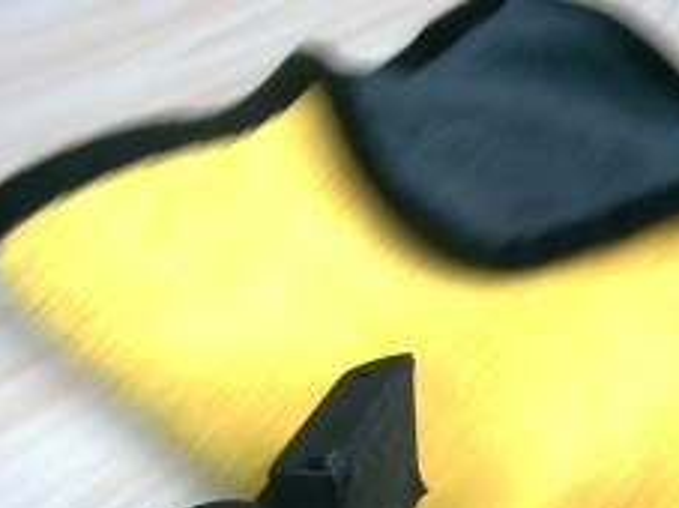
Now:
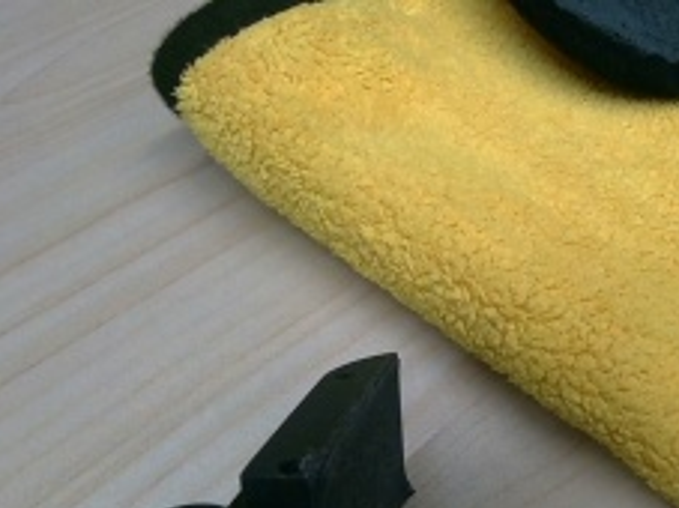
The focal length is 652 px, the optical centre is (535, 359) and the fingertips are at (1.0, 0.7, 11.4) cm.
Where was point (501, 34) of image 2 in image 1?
[342, 196]
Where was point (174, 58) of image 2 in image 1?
out of view
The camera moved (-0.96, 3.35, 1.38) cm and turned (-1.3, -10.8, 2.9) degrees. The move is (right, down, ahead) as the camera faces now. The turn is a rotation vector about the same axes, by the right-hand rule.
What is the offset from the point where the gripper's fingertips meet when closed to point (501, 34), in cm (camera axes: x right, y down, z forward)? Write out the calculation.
In image 1: (342, 196)
Lens distortion: small
Without the rotation = (342, 196) rotated by (1.3, 10.8, -2.9) degrees = (461, 193)
Parallax in y = 193 - 34 = 159 px
Pixels from centre = 193 - 359 = -166 px
Depth = (focal length * move down - pixels from centre * move ahead) / parallax = (652 * 3.35 - (-166) * 1.38) / 159 = (2184.2 - (-229.08)) / 159 = 2413.28 / 159 = 15.2 cm
Right of the camera = (x - centre x) * depth / focal length = (501 - 535) * 15.2 / 652 = -0.8 cm
Down from the camera = (y - centre y) * depth / focal length = (34 - 359) * 15.2 / 652 = -7.6 cm
Offset = (right, down, depth) - fingertips = (-0.8, -7.6, 15.2) - (1.0, 0.7, 11.4) = (-1.8, -8.3, 3.8) cm
Between the fingers? no
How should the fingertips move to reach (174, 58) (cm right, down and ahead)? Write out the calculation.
In image 1: out of view, so can't triangulate
Depth: about 12.7 cm
Right of the camera = (x - centre x) * depth / focal length = (174 - 535) * 12.7 / 652 = -7.0 cm
Down from the camera = (y - centre y) * depth / focal length = (58 - 359) * 12.7 / 652 = -5.9 cm
Offset = (right, down, depth) - fingertips = (-7.0, -5.9, 12.7) - (1.0, 0.7, 11.4) = (-8.0, -6.6, 1.3) cm
Between the fingers? no
